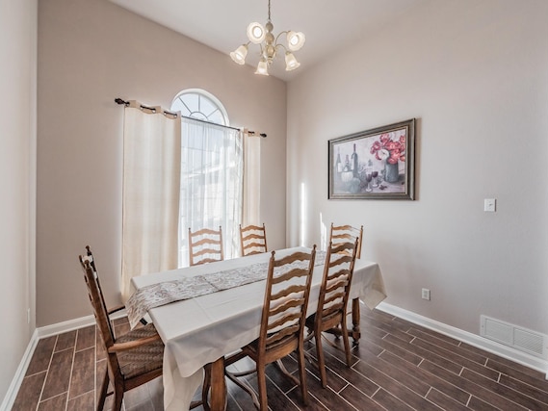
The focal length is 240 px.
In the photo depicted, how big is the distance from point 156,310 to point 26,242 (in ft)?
5.20

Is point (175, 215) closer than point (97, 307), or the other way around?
point (97, 307)

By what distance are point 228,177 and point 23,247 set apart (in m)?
2.20

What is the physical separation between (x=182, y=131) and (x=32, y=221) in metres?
1.71

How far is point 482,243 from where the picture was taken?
225 cm

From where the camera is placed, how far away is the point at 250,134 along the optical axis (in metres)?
3.62

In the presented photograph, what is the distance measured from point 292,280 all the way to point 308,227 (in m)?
2.10

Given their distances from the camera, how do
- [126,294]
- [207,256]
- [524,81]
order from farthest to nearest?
[207,256] → [126,294] → [524,81]

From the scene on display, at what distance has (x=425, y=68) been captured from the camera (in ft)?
8.54

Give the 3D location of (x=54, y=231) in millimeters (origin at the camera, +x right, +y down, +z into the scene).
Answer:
(-2075, 245, 2247)

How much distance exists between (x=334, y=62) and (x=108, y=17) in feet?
8.98

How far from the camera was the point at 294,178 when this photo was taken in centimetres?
409

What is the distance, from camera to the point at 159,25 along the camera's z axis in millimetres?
2855

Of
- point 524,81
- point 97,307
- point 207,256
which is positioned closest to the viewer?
point 97,307

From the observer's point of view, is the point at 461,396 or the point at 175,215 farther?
the point at 175,215

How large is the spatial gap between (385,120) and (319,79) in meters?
1.33

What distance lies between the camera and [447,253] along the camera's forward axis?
246 cm

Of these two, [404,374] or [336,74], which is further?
[336,74]

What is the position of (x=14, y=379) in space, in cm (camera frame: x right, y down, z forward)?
(-175, 118, 160)

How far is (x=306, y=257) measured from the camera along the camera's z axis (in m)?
1.40

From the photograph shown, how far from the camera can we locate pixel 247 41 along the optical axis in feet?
10.4

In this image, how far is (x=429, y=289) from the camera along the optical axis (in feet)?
8.46

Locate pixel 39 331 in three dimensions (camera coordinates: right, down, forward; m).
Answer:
(-2.15, 1.16, 2.18)
